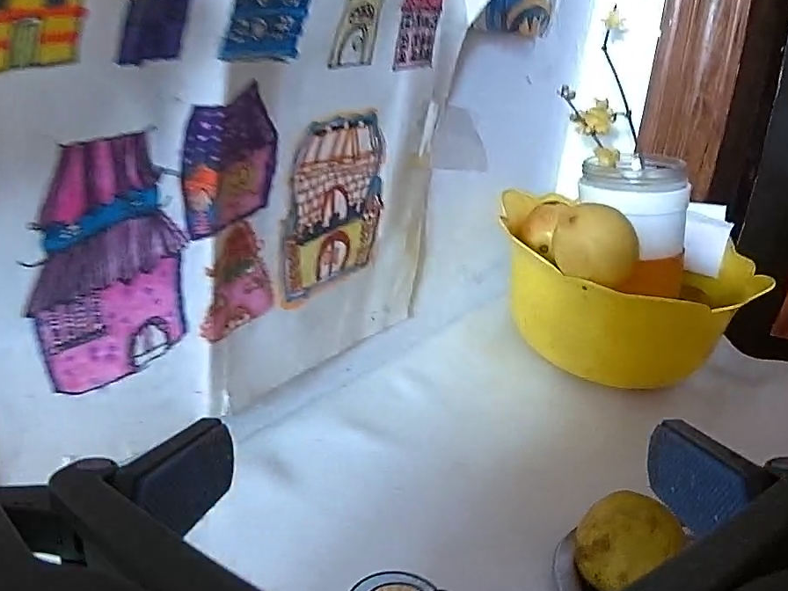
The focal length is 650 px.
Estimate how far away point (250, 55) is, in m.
0.269
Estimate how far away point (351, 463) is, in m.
0.357
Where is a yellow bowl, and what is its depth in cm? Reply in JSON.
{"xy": [598, 333], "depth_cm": 42.7}
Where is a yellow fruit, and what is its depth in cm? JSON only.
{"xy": [593, 242], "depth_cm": 39.3}
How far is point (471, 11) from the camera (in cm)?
38.6
